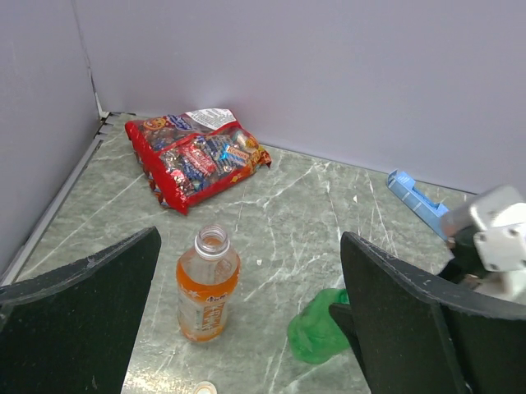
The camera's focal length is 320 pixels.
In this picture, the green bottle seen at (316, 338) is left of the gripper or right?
right
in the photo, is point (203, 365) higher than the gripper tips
no
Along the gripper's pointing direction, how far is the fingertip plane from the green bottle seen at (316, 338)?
0.020 m
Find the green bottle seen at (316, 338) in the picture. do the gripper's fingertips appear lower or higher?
higher
